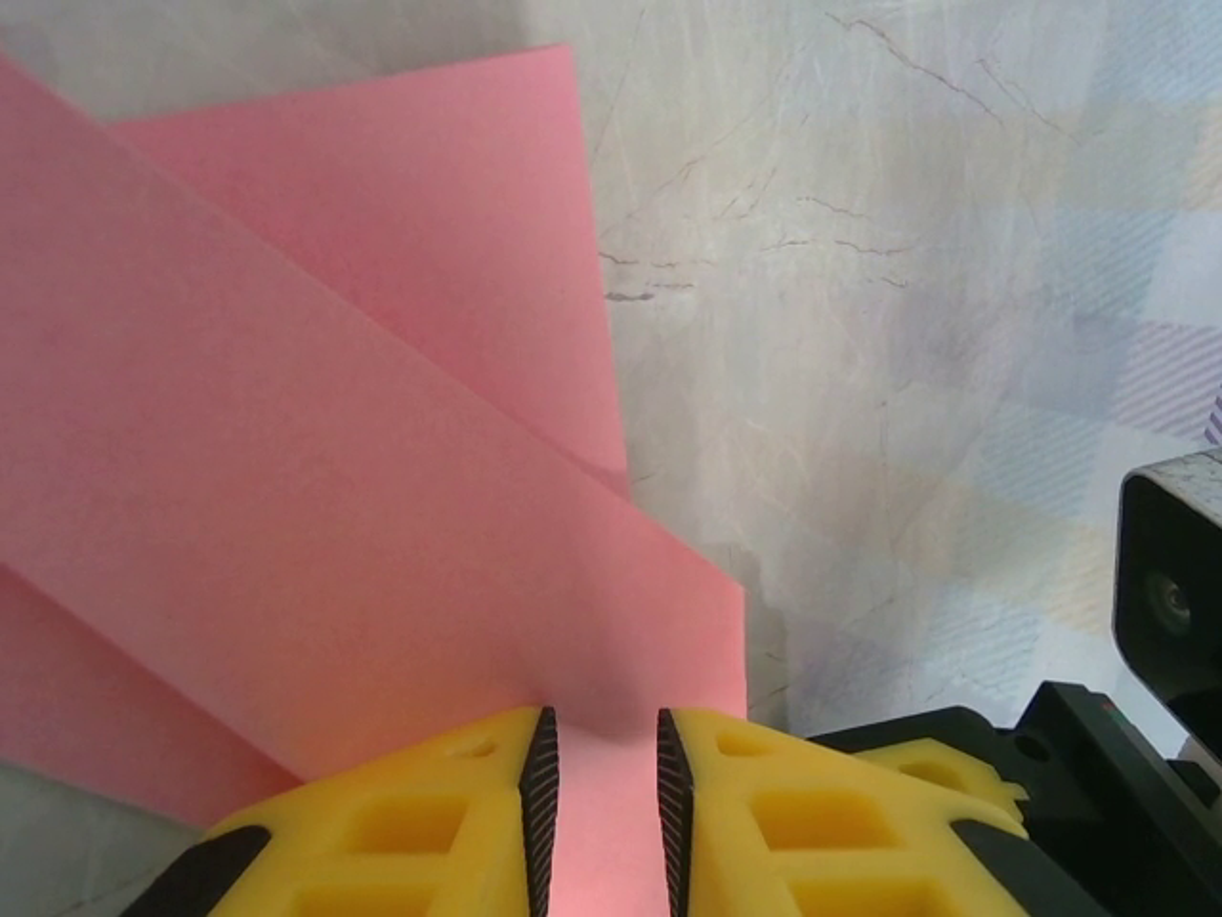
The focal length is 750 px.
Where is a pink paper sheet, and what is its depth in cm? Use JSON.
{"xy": [180, 371], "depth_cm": 6.1}
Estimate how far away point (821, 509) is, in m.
0.146
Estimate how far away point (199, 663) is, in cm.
6.7
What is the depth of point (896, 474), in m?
0.167
